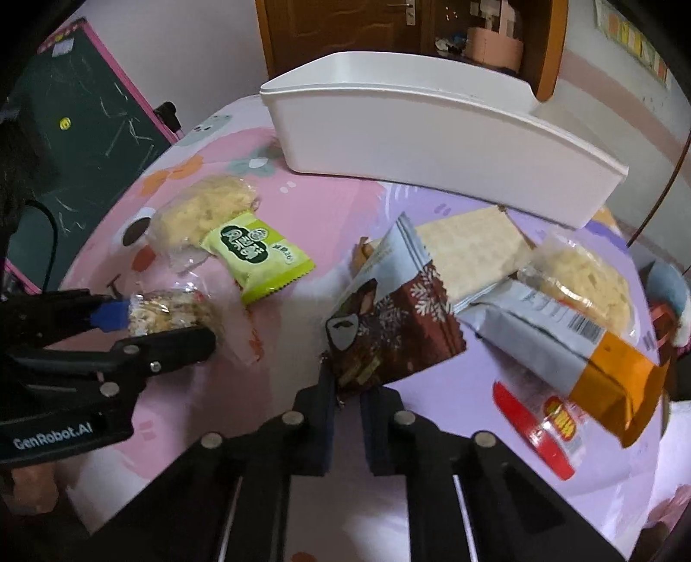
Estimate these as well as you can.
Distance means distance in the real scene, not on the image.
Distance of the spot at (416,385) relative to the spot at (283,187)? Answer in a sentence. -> Going straight from the spot at (283,187) to the spot at (416,385) covers 189 mm.
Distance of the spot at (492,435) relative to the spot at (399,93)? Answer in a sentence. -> Going straight from the spot at (399,93) to the spot at (492,435) covers 187 mm.
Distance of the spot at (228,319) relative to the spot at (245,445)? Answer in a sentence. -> Going straight from the spot at (245,445) to the spot at (228,319) covers 94 mm.
